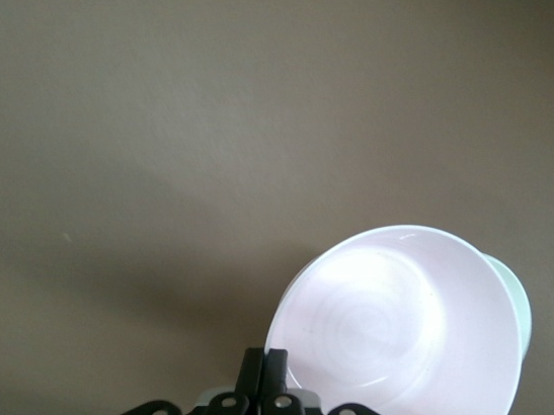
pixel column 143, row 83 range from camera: 0.30 m
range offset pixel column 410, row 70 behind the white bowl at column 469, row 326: 0.14 m
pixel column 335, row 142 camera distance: 0.32 m
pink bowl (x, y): column 397, row 341
